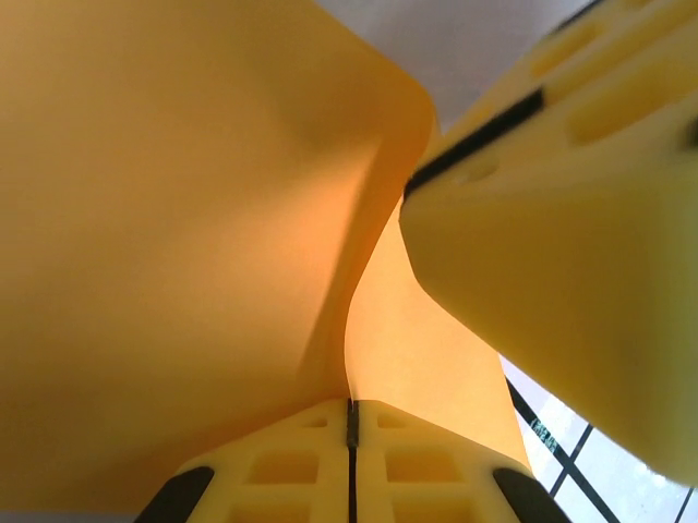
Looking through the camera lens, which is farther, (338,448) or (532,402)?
(532,402)

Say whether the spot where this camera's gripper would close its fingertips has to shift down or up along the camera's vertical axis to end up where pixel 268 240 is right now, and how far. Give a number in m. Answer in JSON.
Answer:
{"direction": "up", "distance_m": 0.039}

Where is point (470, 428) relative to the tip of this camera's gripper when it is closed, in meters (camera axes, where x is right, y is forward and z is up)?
(0.031, 0.021, -0.010)

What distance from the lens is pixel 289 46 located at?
0.078 metres

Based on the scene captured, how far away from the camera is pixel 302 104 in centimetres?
8.1

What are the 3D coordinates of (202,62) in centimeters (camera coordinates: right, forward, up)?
(-2.4, 7.1, 3.4)

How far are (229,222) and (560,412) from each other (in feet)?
0.395

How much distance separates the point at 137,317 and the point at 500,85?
0.225 feet

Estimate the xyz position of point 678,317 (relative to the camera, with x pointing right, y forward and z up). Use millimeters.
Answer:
(24, 31, -4)

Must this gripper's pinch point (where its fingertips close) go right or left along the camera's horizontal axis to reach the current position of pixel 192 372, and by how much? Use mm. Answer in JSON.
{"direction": "left", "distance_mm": 29}

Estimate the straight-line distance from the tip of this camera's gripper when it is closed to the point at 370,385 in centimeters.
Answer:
0.8

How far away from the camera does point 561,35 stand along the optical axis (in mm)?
63

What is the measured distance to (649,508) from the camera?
177mm

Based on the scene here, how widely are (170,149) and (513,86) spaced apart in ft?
0.176

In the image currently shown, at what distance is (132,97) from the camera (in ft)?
0.219

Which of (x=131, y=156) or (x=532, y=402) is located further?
(x=532, y=402)

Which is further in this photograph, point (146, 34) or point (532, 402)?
point (532, 402)

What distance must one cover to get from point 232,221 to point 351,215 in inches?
0.97

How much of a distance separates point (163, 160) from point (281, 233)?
0.024 metres

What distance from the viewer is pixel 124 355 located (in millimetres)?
70

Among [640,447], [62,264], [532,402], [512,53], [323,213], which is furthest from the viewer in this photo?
[532,402]

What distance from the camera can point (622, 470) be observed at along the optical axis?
0.162m

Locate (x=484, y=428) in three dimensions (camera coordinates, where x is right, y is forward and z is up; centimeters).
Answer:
(3.8, 11.7, -4.5)

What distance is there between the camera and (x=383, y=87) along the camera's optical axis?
0.294ft

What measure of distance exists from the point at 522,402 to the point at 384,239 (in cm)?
7.1

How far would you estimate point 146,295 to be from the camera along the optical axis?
71 millimetres

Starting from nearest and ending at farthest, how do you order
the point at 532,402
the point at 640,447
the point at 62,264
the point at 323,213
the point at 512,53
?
the point at 640,447, the point at 62,264, the point at 323,213, the point at 512,53, the point at 532,402
